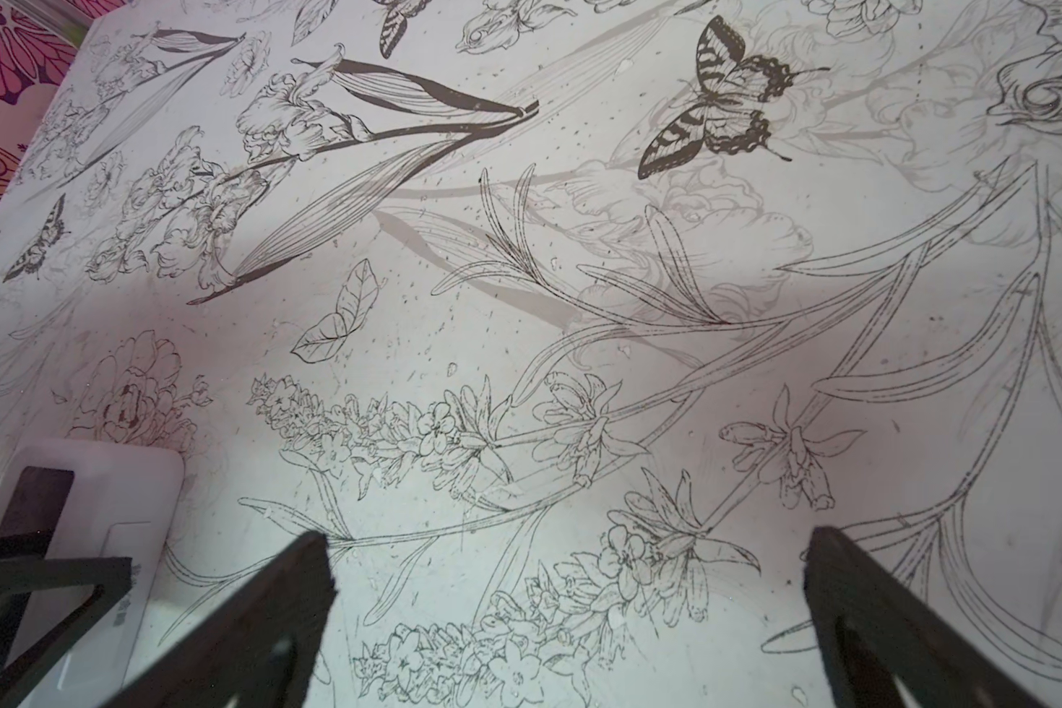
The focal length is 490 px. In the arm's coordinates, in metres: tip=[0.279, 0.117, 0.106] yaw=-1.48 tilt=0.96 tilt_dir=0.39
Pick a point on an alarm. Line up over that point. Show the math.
Alarm: pixel (102, 533)
Going straight down, the gripper lands at: (672, 544)
Offset right in the image ~ -0.276 m
Offset up in the image ~ 0.000 m
Image right, in the arm's axes = (cos(yaw), sin(yaw)) = (cos(-1.48), sin(-1.48)) = (0.091, -0.996)
Image up, in the arm's axes = (-sin(yaw), cos(yaw)) = (0.996, 0.091)
Move = offset right * image right + offset up * image up = -0.276 * (0.091, -0.996) + 0.000 * (0.996, 0.091) = (-0.025, 0.275) m
Target = tip + move = (0.279, 0.117) + (-0.025, 0.275) = (0.254, 0.392) m
Distance to move = sqrt((-0.025)**2 + 0.275**2) = 0.276 m
Lined up before the move (within 0.02 m)? 0.276 >= 0.02, so no
